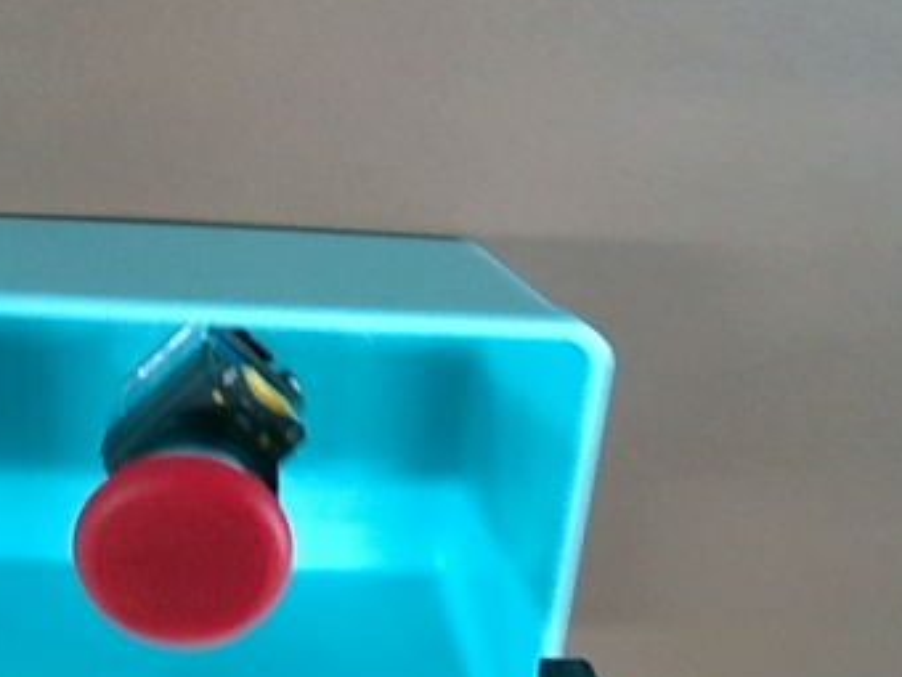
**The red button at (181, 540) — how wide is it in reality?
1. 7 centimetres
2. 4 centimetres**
2.

